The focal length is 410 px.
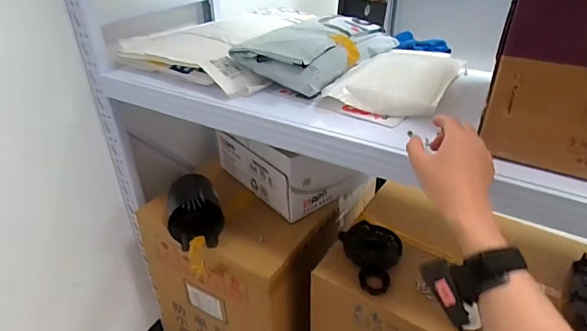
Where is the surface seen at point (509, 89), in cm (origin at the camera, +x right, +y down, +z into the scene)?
(26.9, -9.5, 50.5)

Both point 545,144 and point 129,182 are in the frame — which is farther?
point 129,182

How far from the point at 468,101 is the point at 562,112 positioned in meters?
0.347

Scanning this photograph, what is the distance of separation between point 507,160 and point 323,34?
1.406 feet

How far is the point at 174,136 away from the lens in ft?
3.840

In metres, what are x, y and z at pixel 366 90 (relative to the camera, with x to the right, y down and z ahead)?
(0.121, -0.125, 0.673)

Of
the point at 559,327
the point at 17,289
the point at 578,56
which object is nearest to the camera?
the point at 559,327

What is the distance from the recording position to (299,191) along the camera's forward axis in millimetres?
920

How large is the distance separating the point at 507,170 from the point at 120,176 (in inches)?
34.57

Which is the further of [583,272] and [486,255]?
[583,272]

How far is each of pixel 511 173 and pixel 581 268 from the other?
0.449 metres

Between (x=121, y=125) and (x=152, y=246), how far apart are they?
304 mm

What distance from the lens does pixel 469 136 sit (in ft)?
1.545

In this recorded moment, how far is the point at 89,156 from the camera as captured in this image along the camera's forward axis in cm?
99.0

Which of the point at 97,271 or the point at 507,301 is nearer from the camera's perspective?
the point at 507,301

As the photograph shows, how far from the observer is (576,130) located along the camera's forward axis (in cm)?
47.9

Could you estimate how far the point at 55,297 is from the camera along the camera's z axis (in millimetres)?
1008

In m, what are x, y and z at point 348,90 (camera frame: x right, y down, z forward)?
(0.092, -0.126, 0.684)

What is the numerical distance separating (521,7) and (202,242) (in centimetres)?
72.7

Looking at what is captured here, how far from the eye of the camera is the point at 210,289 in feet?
3.129

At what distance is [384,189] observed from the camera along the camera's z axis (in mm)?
1003

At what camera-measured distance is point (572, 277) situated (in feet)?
2.657

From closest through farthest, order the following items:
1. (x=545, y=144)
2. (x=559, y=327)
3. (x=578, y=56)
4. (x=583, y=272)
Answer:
(x=559, y=327), (x=578, y=56), (x=545, y=144), (x=583, y=272)
